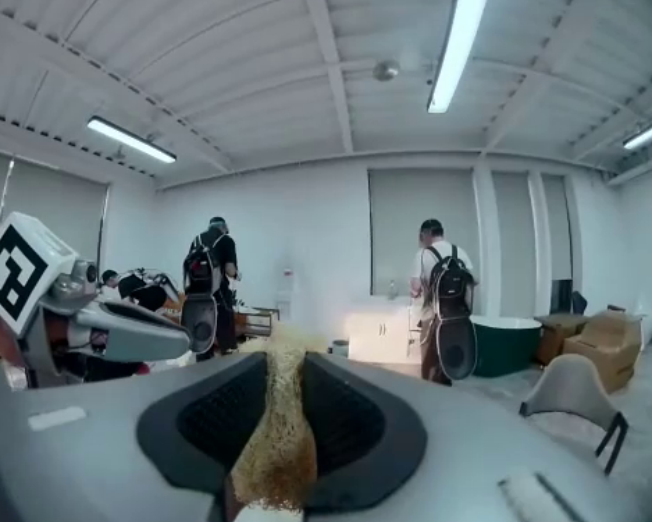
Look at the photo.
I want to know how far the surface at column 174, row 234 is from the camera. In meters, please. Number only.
3.17
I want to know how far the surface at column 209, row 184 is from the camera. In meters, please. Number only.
3.11
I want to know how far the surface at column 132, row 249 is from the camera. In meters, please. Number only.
2.83
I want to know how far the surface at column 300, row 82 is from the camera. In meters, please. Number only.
1.54
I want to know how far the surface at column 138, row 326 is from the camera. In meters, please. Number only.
0.12
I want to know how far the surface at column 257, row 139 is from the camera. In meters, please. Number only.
2.43
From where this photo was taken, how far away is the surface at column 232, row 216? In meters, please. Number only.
3.00
